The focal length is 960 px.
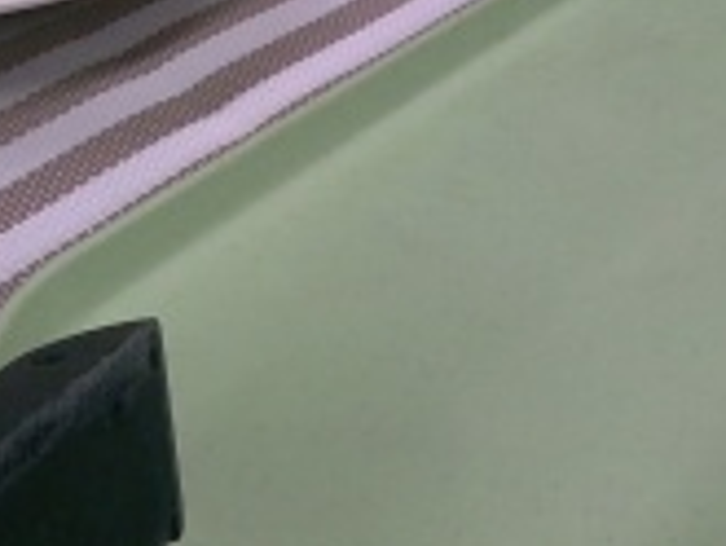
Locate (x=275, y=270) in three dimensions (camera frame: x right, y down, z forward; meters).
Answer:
(-0.017, 0.000, 0.207)

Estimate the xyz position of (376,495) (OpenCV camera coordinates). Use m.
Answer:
(0.003, 0.040, 0.172)

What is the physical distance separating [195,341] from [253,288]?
0.053ft

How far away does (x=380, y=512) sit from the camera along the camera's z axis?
0.170 m

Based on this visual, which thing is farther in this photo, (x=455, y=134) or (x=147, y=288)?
(x=455, y=134)

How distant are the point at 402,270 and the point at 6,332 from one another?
75 millimetres

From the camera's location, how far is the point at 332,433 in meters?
0.181

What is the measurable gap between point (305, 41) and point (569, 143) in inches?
3.05

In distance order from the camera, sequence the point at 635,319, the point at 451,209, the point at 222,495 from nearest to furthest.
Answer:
the point at 222,495 < the point at 635,319 < the point at 451,209

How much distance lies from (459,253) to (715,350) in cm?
5.9

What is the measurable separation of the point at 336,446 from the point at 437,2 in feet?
0.490

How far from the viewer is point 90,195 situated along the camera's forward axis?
22.5cm

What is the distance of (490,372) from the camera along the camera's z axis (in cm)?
18.9

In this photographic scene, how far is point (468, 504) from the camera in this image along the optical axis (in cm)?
17.0

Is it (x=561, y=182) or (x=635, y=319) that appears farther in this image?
(x=561, y=182)

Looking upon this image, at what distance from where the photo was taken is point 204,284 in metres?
0.205

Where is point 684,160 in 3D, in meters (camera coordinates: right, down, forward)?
(0.080, -0.028, 0.229)

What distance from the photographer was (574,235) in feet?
0.698

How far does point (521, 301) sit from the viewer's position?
0.657 ft

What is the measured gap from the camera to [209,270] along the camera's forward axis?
208mm

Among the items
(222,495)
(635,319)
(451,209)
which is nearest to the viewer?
(222,495)

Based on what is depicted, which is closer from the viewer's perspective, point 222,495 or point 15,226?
point 222,495
